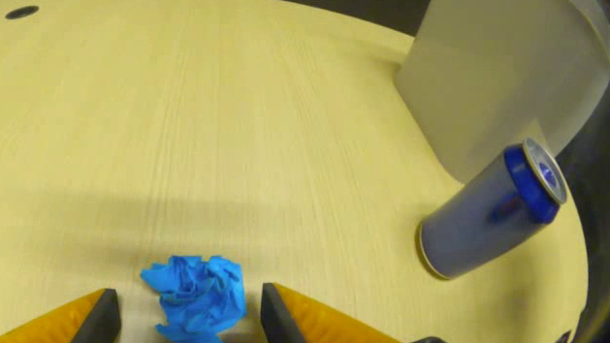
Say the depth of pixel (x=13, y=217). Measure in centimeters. 12.4
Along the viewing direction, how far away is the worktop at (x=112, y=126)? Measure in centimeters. 19.7
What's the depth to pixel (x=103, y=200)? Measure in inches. 6.3
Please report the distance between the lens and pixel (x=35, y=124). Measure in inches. 6.7
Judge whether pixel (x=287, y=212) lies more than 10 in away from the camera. no
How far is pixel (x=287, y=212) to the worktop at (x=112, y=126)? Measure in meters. 0.150
